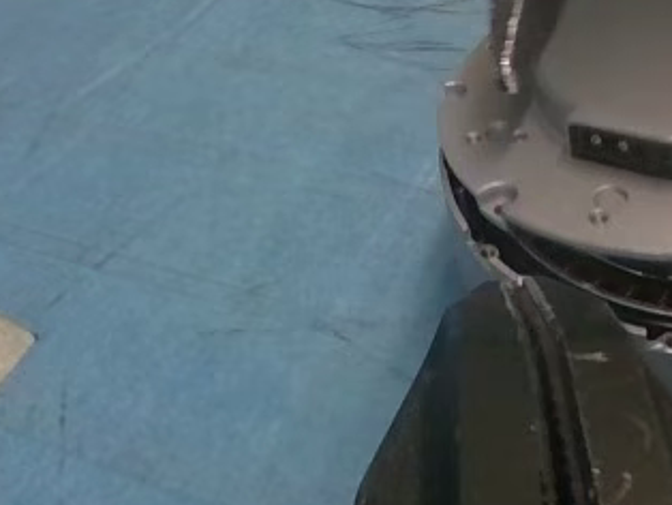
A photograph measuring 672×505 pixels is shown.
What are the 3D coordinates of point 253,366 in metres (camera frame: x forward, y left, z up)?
(0.172, 0.016, -0.023)

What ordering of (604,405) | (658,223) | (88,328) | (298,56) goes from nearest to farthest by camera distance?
(604,405) → (658,223) → (88,328) → (298,56)

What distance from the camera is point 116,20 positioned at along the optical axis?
275 mm

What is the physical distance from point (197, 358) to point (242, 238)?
0.110ft

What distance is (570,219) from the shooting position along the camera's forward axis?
0.129 meters

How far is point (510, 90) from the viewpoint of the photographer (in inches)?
5.52

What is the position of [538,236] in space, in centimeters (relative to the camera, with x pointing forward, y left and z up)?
(13.1, -3.2, 0.3)

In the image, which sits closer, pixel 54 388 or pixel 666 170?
pixel 666 170

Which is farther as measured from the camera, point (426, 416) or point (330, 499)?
point (330, 499)

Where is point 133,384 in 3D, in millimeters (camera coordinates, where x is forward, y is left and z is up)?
(174, 40, -26)

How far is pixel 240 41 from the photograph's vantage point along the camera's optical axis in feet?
0.843

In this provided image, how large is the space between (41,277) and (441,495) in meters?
0.152

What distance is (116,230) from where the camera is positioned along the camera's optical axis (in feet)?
0.674

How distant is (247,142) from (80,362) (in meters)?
0.073

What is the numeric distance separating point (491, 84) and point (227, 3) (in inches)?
5.70

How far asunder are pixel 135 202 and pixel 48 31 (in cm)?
9.7

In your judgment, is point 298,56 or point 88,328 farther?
point 298,56

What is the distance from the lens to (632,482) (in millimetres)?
63

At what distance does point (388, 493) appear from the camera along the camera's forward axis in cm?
7.0

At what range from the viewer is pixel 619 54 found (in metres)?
0.137

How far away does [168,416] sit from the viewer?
0.168 m

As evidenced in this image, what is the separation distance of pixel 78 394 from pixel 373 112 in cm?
10.2

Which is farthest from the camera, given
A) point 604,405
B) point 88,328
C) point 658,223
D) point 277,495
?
point 88,328
